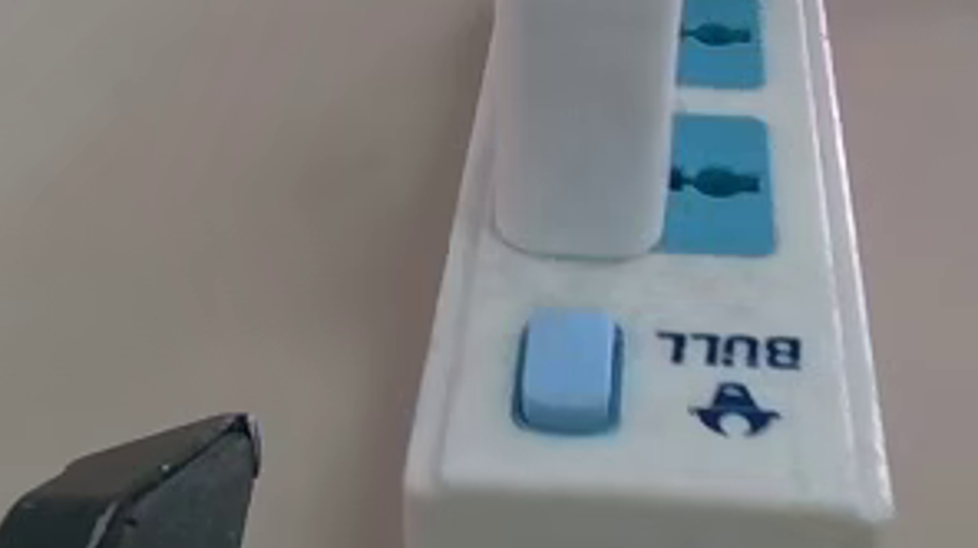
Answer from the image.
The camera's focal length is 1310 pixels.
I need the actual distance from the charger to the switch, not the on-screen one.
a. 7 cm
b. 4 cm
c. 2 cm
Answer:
b
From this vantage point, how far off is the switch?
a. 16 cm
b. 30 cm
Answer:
a
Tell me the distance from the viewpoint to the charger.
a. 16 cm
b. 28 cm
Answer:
a
